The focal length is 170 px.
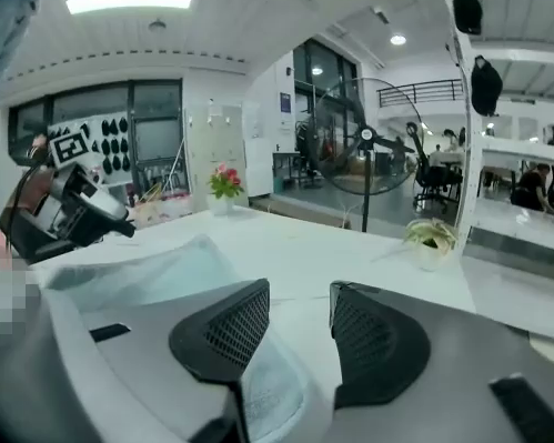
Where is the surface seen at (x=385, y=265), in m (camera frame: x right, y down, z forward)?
(0.171, 0.076, 0.234)

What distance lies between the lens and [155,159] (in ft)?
8.30

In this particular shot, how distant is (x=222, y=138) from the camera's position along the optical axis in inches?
95.85

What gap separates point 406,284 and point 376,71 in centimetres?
791.2

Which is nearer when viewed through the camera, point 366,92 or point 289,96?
point 366,92

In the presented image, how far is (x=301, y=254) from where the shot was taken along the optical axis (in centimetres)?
29.7

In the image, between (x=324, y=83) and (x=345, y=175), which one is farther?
(x=324, y=83)

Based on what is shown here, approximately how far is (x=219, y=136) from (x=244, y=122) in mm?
579

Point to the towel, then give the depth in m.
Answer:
(154, 273), 0.260 m

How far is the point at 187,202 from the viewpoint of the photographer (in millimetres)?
2476

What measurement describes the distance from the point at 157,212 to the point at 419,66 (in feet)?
27.09

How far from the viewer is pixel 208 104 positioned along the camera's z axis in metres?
2.15

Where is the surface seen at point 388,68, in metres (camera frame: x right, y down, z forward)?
(3.981, -5.624, 3.806)

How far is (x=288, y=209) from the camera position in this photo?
234.9 cm

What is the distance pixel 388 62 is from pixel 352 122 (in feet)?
22.36

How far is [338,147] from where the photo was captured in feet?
3.29

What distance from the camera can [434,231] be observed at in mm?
175

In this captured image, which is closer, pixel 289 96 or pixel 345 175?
pixel 345 175
